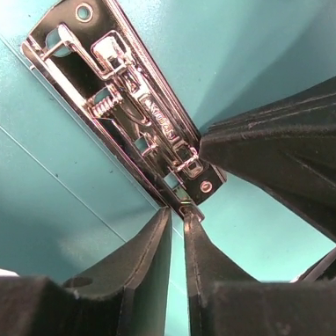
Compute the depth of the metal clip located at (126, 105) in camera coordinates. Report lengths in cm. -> 12.8
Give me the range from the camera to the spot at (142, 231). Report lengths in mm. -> 121
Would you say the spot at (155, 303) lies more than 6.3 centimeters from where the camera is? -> Yes.
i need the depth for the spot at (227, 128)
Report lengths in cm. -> 13.3
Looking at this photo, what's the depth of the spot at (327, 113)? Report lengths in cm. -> 10.1
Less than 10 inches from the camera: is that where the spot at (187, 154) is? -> Yes.
